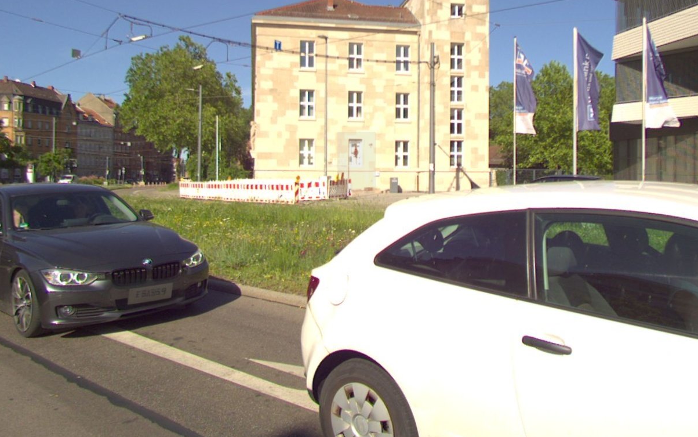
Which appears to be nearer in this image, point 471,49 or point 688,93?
point 688,93

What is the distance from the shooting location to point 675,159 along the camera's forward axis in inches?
1325

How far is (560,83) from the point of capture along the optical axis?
65423 mm

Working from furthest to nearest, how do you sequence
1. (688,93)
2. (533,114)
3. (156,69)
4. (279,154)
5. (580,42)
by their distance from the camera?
(156,69), (279,154), (688,93), (533,114), (580,42)

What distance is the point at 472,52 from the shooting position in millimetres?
42007

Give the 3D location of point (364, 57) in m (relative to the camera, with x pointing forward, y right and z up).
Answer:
(42.22, 1.15, 11.63)

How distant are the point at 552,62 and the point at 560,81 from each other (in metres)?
4.27

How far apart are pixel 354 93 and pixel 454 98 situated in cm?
739

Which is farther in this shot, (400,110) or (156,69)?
(156,69)

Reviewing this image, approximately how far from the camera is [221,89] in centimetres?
6796

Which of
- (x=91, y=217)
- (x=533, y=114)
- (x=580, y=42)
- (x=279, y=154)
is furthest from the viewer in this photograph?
(x=279, y=154)

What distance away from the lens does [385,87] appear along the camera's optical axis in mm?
42618

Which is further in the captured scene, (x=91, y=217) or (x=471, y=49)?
(x=471, y=49)

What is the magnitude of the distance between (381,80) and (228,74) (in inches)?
1254

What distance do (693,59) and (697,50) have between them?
1.65 feet

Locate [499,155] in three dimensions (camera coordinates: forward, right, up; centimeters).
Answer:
(7579, 1984, 811)

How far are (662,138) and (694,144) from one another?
263 centimetres

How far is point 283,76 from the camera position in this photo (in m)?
41.2

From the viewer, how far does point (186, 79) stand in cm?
6502

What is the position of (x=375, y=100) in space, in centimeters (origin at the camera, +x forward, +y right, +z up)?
(4246, 197, 855)

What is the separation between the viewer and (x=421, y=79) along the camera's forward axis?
139ft

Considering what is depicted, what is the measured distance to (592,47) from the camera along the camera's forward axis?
73.8 feet

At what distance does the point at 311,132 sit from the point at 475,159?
482 inches
